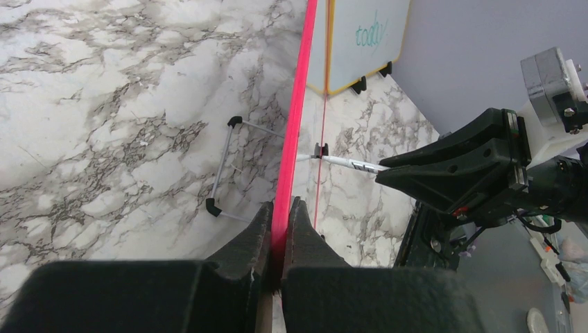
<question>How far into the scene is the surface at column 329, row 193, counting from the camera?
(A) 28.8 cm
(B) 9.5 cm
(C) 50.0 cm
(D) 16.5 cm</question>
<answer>(C) 50.0 cm</answer>
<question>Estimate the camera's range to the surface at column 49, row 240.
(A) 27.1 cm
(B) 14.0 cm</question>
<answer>(A) 27.1 cm</answer>
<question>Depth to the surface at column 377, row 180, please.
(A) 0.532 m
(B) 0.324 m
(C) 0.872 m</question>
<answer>(B) 0.324 m</answer>
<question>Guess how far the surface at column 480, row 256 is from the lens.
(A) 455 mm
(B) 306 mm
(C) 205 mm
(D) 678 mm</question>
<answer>(D) 678 mm</answer>
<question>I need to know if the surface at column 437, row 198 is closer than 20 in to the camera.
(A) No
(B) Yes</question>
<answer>(B) Yes</answer>
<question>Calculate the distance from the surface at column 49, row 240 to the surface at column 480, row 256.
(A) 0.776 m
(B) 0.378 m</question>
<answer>(A) 0.776 m</answer>
